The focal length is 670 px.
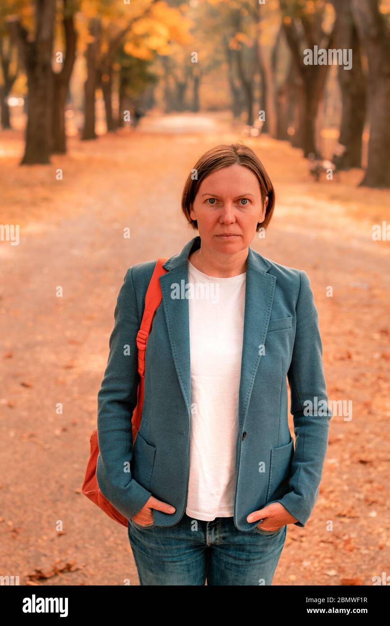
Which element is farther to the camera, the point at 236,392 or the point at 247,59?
the point at 247,59

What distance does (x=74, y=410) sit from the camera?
18.4ft

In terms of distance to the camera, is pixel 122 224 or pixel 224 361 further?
pixel 122 224

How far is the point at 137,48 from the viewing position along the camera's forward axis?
113ft

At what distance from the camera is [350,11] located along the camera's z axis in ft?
65.8

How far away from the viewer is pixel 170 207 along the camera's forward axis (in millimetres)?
15445

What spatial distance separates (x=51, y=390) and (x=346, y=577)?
3211 mm

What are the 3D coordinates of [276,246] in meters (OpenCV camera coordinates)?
(1.38, -1.13, 11.44)

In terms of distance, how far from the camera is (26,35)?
65.7ft

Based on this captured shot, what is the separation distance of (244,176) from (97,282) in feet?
23.5

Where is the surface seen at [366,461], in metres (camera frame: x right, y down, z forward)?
(1.25, 1.08, 4.89)

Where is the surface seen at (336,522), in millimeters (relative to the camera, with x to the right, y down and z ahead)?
(885, 1307, 4195)

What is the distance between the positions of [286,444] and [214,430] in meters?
0.29

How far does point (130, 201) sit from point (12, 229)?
4087 mm

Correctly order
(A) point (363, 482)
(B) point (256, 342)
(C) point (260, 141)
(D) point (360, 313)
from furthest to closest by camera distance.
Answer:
(C) point (260, 141) → (D) point (360, 313) → (A) point (363, 482) → (B) point (256, 342)

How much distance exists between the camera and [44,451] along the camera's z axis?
5.01m

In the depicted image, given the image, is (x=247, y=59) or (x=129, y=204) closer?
(x=129, y=204)

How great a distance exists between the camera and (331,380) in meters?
6.23

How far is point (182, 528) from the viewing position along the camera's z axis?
2.25m

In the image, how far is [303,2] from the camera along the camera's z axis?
21.7m

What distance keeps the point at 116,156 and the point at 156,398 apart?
26.3 m

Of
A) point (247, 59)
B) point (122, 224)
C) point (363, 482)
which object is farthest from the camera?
point (247, 59)

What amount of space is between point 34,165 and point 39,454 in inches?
687
